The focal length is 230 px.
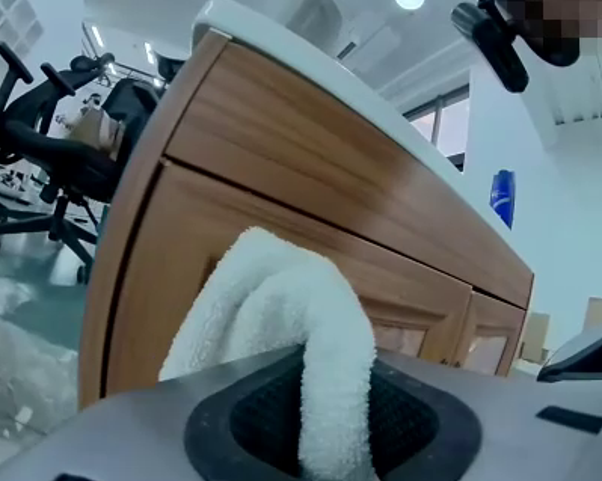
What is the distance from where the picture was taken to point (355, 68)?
5.05m

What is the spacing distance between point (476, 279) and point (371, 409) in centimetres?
21.0

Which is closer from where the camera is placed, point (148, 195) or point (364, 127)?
point (148, 195)

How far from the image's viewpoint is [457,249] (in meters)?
0.18

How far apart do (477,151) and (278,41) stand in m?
3.95

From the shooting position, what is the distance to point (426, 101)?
4501 mm

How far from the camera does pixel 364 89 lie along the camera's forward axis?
132mm

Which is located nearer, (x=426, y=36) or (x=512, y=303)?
(x=512, y=303)

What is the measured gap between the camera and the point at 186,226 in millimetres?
100

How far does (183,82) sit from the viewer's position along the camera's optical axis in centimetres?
9.1

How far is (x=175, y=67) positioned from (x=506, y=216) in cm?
173.3

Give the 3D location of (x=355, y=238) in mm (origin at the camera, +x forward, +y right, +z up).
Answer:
(135, 33, 1)

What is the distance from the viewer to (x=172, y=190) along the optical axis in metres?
0.10

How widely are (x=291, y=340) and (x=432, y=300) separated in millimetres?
139

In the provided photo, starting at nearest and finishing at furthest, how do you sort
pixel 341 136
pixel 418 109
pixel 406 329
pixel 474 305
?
pixel 341 136 → pixel 406 329 → pixel 474 305 → pixel 418 109

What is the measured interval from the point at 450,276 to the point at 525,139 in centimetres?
367.9

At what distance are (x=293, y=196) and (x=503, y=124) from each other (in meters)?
4.12

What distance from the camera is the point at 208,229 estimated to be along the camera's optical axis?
4.08 inches

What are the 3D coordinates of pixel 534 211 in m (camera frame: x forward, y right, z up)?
(1.855, 2.703, 0.329)

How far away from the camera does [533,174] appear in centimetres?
192.2

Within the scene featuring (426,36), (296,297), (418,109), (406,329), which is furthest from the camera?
(418,109)

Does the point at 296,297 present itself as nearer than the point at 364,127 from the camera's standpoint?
Yes

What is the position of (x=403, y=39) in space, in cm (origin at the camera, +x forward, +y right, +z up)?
(381.1, 222.0, 459.0)
